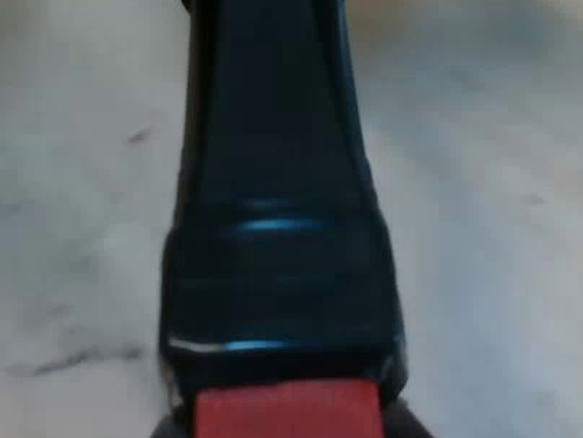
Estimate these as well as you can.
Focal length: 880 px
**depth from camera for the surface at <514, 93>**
24.5 centimetres.

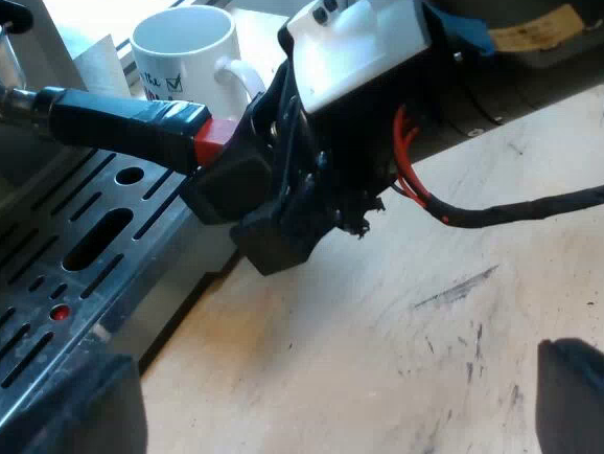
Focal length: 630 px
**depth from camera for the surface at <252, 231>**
20.0 centimetres.

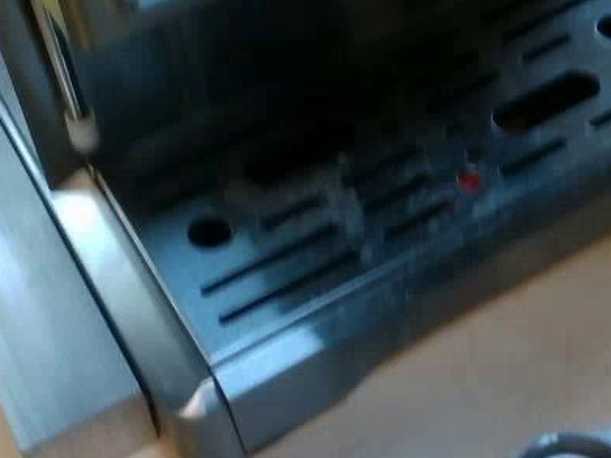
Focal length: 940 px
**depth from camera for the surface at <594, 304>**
44.6 centimetres.

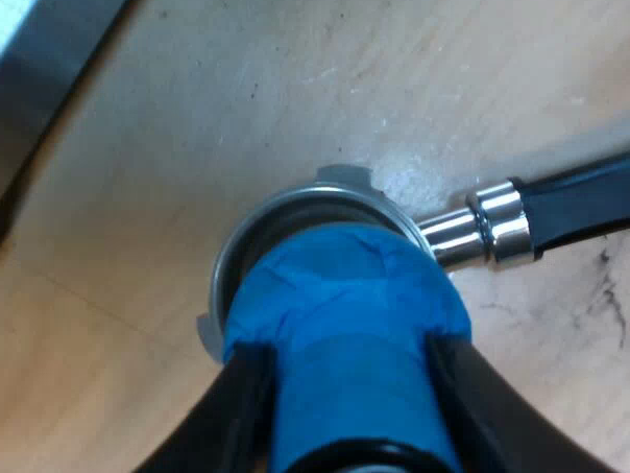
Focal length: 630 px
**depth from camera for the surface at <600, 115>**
20.1 centimetres.

